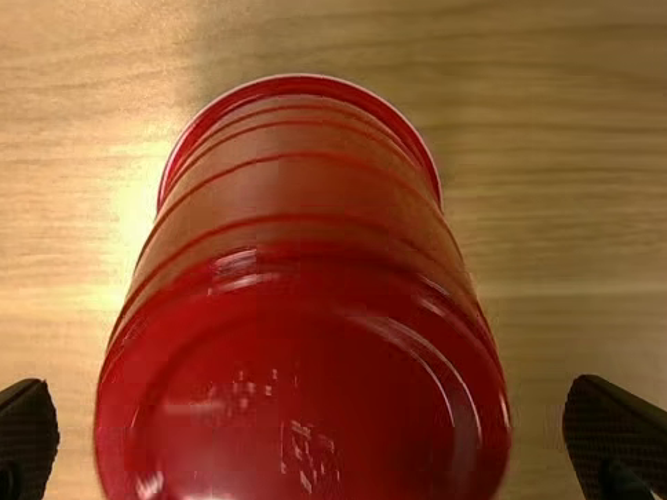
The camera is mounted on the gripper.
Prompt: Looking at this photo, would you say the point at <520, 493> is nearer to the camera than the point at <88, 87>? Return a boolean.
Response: False

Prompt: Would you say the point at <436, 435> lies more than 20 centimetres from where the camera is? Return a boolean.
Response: False

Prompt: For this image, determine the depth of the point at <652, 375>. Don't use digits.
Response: Twenty-two centimetres

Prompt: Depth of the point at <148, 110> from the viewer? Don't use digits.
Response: Seventeen centimetres

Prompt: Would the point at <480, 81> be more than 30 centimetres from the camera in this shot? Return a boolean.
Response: False

